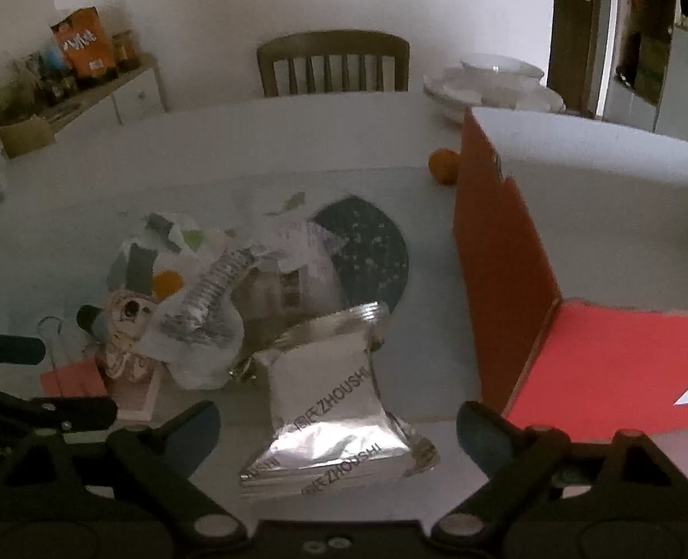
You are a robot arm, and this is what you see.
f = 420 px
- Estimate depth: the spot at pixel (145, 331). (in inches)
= 9.2
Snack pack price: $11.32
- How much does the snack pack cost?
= The snack pack costs $11.32.
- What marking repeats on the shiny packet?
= The dark lettering "ZHOUSHI"
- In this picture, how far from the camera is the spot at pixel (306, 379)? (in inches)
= 7.4
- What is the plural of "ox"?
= Oxen
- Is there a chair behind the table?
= Yes, there is.
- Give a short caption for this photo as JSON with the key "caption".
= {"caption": "A cluttered table with a foil packet and a large red box"}
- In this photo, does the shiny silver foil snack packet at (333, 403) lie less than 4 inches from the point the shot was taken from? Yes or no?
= no
